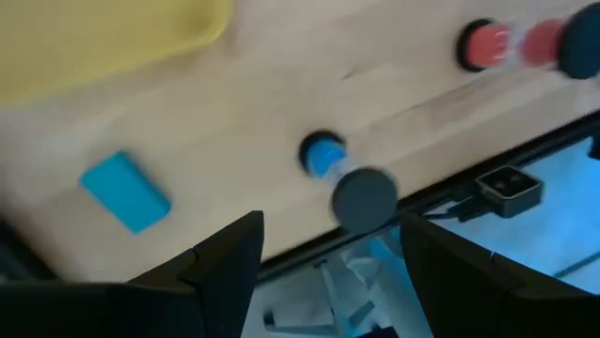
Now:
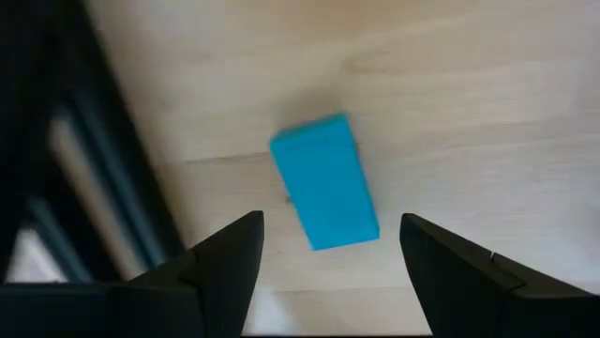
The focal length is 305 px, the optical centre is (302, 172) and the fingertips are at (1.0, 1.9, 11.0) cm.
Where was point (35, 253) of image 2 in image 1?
out of view
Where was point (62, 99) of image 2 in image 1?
out of view
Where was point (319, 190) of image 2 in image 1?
[119, 195]
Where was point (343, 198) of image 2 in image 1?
[136, 196]
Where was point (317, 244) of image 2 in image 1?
[134, 229]
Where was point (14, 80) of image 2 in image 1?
out of view
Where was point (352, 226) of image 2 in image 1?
[149, 211]
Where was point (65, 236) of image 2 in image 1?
out of view
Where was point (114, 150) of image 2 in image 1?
out of view
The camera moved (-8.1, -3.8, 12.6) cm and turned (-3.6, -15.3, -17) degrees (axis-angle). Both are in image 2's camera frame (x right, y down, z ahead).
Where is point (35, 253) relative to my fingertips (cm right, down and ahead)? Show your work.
Same point in image 1: out of view, so can't triangulate
Depth by eye ~ 17.6 cm
Right of the camera ~ -15.7 cm
Down from the camera ~ 4.7 cm
From the fingertips = (right, down, depth) - fingertips = (-15.7, 4.7, 17.6) - (1.0, 1.9, 11.0) = (-16.7, 2.8, 6.6) cm
Would closing now pinch that exact spot? no
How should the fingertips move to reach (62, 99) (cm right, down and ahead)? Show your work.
Same point in image 1: out of view, so can't triangulate
Depth by eye ~ 12.2 cm
Right of the camera ~ -9.8 cm
Down from the camera ~ -2.9 cm
From the fingertips = (right, down, depth) - fingertips = (-9.8, -2.9, 12.2) - (1.0, 1.9, 11.0) = (-10.8, -4.8, 1.2) cm
Would closing now pinch that exact spot? no
